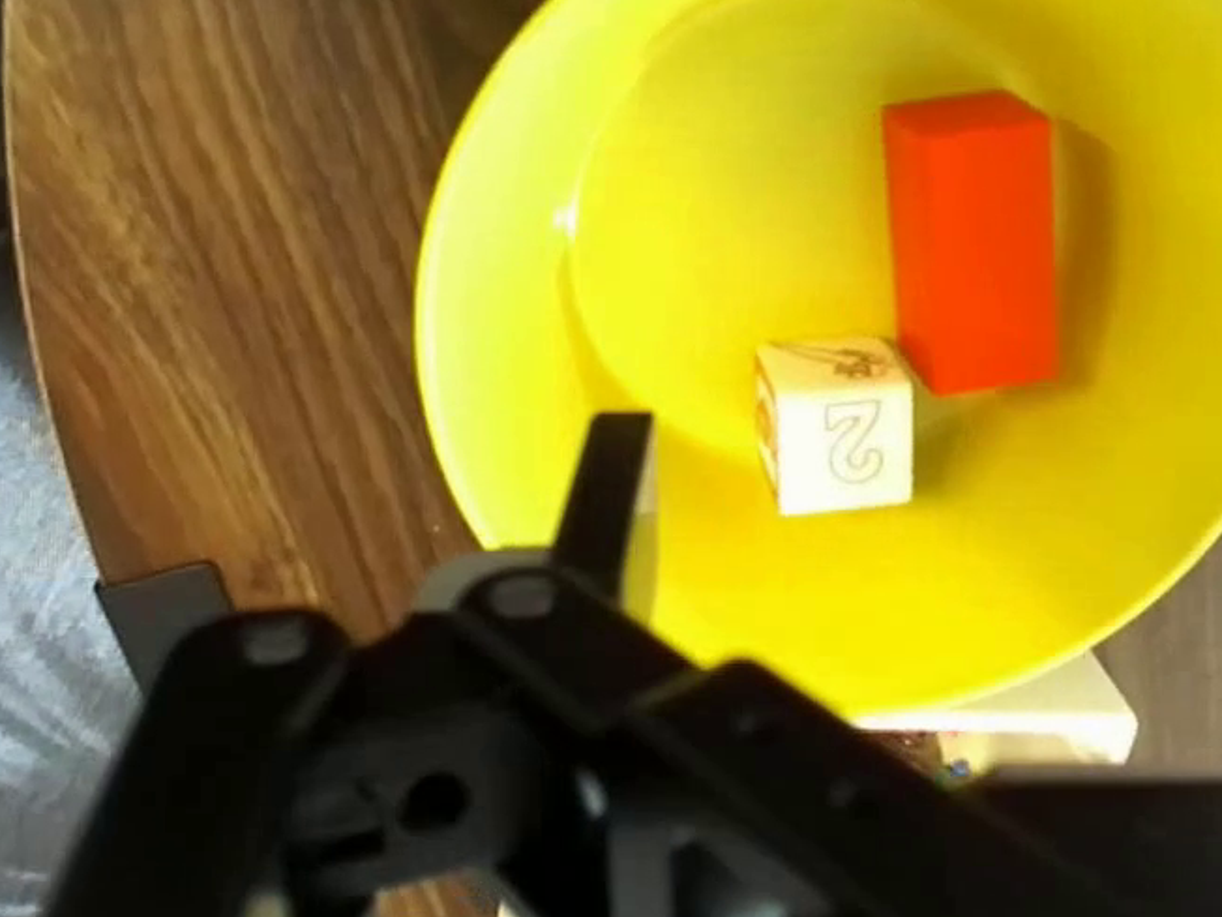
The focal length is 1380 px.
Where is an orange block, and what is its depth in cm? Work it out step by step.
Location: (968, 139)
Edges: (965, 95), (986, 389)
Apparent size = √((986 − 965)² + (389 − 95)²) = 295 px
Real size ≈ 6.4 cm
Depth = focal length × real size ÷ apparent size = 1380 × 6.4 ÷ 295 = 29.9 cm
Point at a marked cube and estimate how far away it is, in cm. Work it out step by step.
Location: (834, 389)
Edges: (829, 339), (842, 508)
Apparent size = √((842 − 829)² + (508 − 339)²) = 169 px
Real size ≈ 3.9 cm
Depth = focal length × real size ÷ apparent size = 1380 × 3.9 ÷ 169 = 31.8 cm
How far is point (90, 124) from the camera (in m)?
0.285
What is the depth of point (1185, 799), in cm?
9.4
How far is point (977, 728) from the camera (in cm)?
30.3
